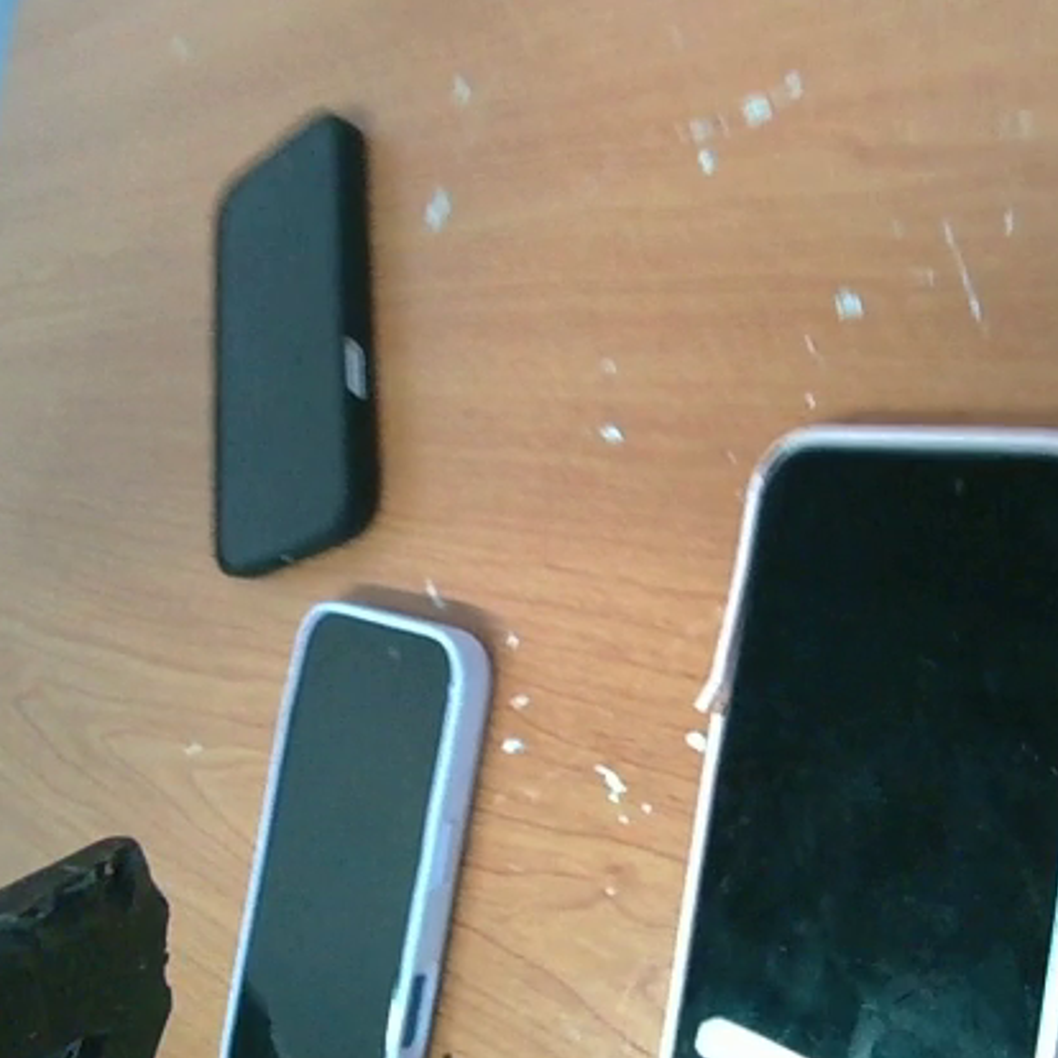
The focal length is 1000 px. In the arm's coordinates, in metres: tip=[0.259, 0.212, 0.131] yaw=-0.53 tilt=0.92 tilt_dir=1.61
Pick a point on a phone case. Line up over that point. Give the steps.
Phone case: at (297, 451)
Spot straight below the gripper: (994, 854)
Gap right in the image ≈ -0.202 m
Gap up in the image ≈ 0.118 m
Image right, in the arm's axes = (cos(yaw), sin(yaw)) = (cos(-0.53), sin(-0.53)) = (0.863, -0.506)
Image up, in the arm's axes = (-sin(yaw), cos(yaw)) = (0.506, 0.863)
Move = gap right * image right + gap up * image up = -0.202 * (0.863, -0.506) + 0.118 * (0.506, 0.863) = (-0.115, 0.204) m
Target = tip + move = (0.259, 0.212) + (-0.115, 0.204) = (0.144, 0.416) m
Length of the move = sqrt((-0.115)^2 + 0.204^2) = 0.234 m
Already lined up (within 0.02 m)? 0.234 >= 0.02, so no
